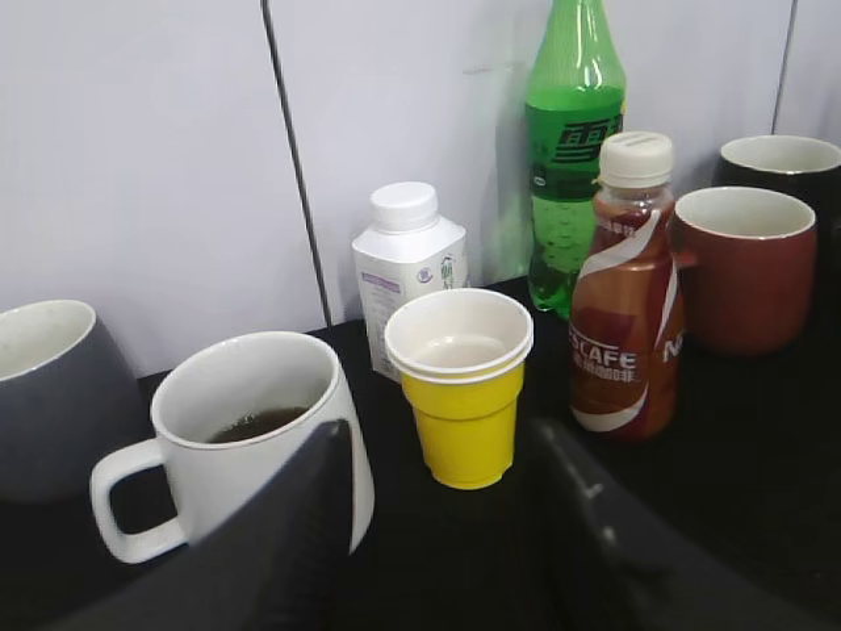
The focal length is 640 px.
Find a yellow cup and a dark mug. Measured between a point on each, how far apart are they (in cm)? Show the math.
Yellow cup: pixel (456, 342), depth ≈ 33.9 cm
Dark mug: pixel (71, 401), depth ≈ 32.4 cm
Offset across the image ≈ 19.4 cm
Depth offset = 33.9 − 32.4 = 1.5 cm
Straight-line distance = √(offset across the image² + depth offset²) = √(19.4² + 1.5²) = 19.5 cm
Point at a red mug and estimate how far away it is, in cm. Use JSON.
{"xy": [745, 242], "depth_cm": 35.9}
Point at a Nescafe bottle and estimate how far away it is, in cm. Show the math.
Pixel: (626, 321)
Edge pixels: (626, 133), (626, 438)
Apparent span = 438 − 133 = 305 px
Physical span ≈ 15.2 cm
Distance from the camera = focal length × physical span ÷ apparent span = 640 × 15.2 ÷ 305 = 31.9 cm
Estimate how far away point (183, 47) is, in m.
0.358
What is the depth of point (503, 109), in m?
0.440
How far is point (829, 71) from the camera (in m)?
0.530
